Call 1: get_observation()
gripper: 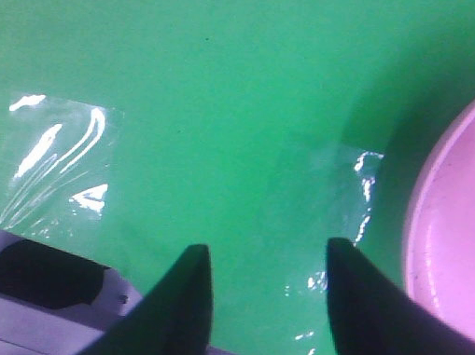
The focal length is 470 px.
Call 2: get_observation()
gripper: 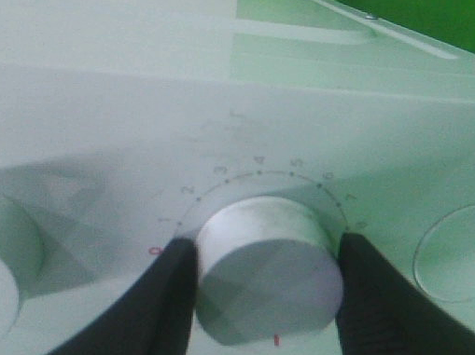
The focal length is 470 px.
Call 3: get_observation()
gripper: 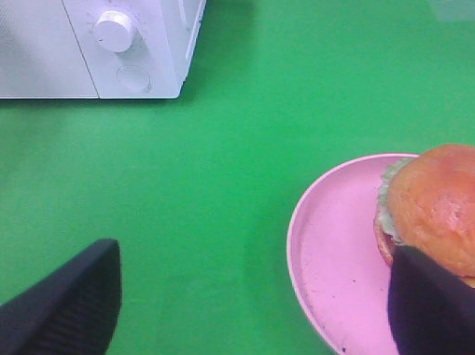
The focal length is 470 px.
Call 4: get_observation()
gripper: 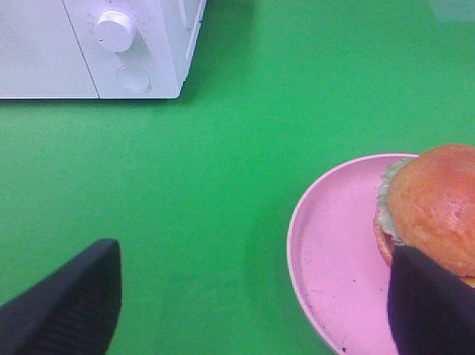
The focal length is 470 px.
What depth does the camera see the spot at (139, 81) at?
0.506 m

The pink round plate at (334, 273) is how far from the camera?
0.390 m

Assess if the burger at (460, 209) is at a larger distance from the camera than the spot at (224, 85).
No

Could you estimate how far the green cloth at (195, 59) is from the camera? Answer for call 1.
0.241 m

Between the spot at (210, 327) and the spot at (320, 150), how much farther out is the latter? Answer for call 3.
0.105 m

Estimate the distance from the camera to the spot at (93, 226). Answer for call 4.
0.445 m

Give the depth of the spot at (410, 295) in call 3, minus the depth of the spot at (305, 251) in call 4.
-0.296 m

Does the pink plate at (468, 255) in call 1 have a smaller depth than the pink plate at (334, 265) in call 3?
Yes

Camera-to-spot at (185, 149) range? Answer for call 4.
0.495 m

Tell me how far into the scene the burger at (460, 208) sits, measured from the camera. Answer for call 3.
0.310 m

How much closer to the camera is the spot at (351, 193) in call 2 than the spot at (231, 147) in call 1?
0.131 m

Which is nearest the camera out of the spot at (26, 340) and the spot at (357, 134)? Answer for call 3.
The spot at (26, 340)

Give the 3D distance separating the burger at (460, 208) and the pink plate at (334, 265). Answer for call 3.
0.121 m

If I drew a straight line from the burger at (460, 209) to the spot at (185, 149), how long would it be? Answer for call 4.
0.281 m

